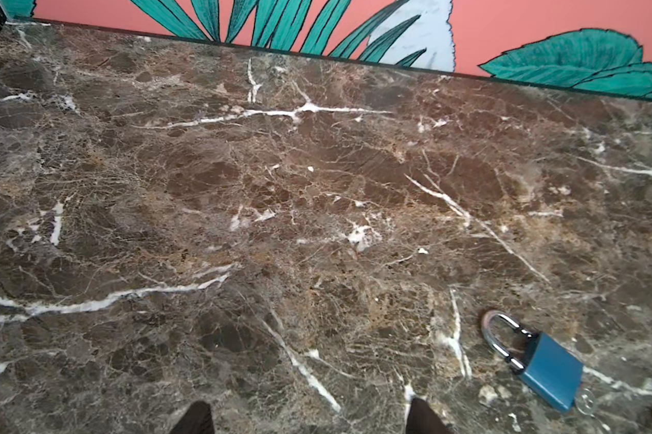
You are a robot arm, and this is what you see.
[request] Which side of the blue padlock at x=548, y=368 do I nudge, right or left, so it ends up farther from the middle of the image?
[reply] Left.
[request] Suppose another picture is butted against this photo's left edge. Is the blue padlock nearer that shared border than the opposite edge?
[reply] No.
